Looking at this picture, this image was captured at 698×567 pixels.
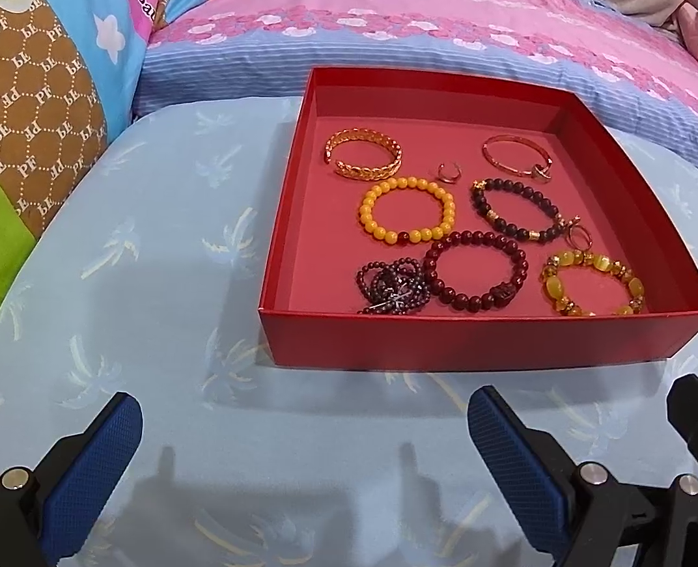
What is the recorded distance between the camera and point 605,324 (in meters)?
0.152

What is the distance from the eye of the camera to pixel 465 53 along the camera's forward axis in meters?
0.370

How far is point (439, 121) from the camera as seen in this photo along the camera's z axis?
0.330 meters

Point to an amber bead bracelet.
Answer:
(594,283)

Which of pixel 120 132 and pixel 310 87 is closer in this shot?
pixel 310 87

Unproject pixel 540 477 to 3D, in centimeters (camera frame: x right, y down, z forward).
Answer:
(4.0, 3.9, 6.9)

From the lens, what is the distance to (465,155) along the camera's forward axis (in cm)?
30.1

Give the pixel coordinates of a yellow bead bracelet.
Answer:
(407, 211)

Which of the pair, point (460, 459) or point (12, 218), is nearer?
point (460, 459)

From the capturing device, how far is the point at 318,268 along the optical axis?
228 millimetres

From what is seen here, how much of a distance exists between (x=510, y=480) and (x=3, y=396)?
255 mm

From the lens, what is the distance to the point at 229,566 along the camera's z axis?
13.2 centimetres

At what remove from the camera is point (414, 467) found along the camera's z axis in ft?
0.535

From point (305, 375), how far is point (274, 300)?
0.136ft

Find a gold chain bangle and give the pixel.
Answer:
(364, 153)

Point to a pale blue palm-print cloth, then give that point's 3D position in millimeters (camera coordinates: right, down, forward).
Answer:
(171, 308), at (-100, 14, 210)

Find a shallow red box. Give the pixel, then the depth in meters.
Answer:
[484, 337], 0.161 meters

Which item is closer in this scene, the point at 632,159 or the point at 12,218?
the point at 12,218

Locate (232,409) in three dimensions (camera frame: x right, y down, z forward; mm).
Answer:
(-54, 60, 177)

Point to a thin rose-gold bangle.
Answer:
[517,158]

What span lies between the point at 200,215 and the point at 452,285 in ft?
0.555

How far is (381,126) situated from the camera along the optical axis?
32.2 centimetres

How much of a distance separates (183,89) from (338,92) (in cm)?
21.5
